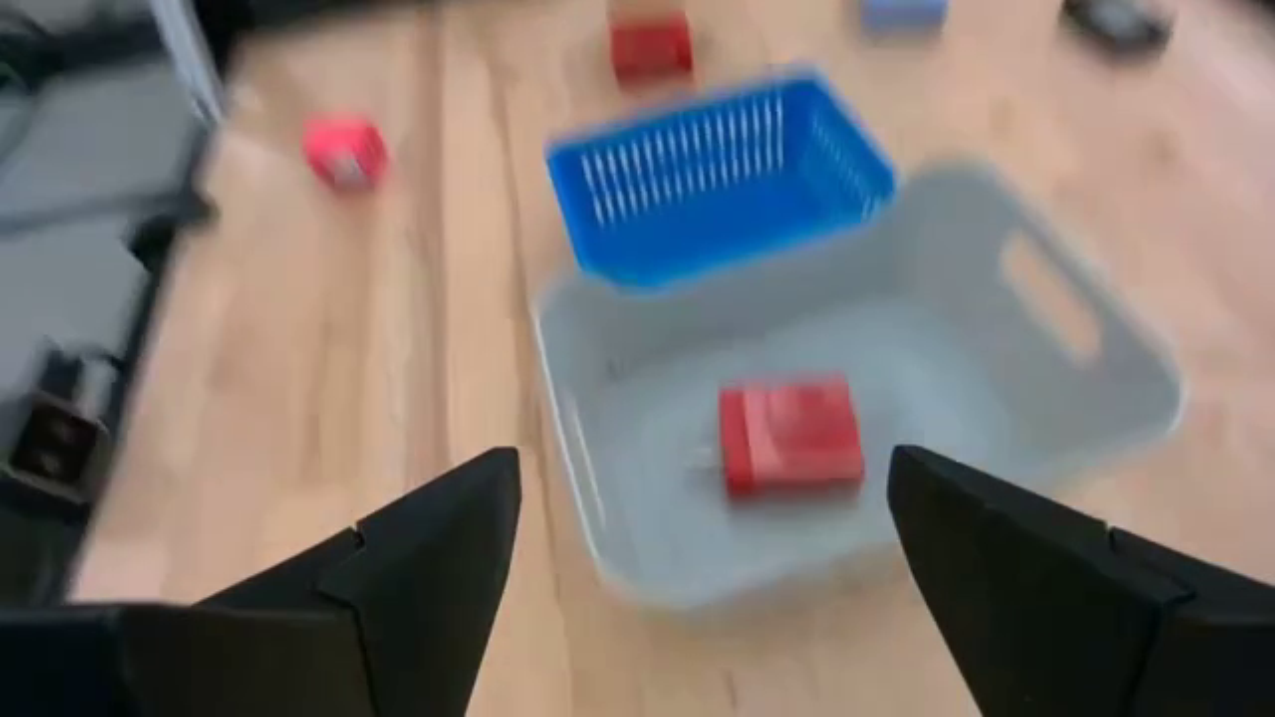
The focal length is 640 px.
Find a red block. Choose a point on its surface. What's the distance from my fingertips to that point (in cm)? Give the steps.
Where the fingertips would meet: pixel (702, 472), depth ~ 10.9 cm
Red block: pixel (791, 437), depth ~ 25.8 cm
Forward = object depth - fingertip depth = 25.8 - 10.9 = 14.9 cm
Right of the fingertips ~ 5.0 cm
Down from the fingertips ~ 1.1 cm
Distance = sqrt(forward**2 + right**2 + down**2) = sqrt(14.9**2 + 5.0**2 + 1.1**2) = 15.8 cm
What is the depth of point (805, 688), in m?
0.23
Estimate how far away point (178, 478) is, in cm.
31.9
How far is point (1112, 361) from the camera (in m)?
0.22
